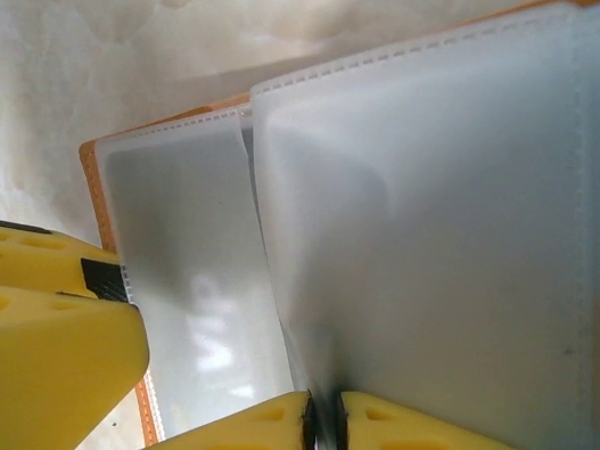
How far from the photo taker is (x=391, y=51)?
7.0 centimetres

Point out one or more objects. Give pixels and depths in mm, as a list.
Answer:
- pocket leaf (417, 251): 70 mm
- grey card (189, 251): 103 mm

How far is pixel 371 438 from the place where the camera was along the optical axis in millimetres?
68

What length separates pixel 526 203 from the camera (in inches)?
2.36

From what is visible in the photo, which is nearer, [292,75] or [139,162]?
[292,75]

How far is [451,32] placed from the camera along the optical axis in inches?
2.51

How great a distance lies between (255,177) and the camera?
8.8 centimetres

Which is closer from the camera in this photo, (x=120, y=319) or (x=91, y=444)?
(x=120, y=319)

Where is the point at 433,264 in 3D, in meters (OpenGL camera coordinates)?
(0.021, -0.006, -0.069)

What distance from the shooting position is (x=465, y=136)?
0.206 feet

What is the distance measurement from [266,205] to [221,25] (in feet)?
0.14

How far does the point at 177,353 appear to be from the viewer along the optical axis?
11.4cm

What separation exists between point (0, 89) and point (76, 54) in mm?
67

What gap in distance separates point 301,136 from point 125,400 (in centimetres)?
14.0

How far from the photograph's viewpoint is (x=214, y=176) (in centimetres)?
9.4

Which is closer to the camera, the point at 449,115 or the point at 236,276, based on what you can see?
the point at 449,115

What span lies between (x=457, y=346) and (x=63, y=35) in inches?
5.70

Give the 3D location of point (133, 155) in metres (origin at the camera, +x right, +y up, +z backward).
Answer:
(-0.039, 0.016, -0.108)
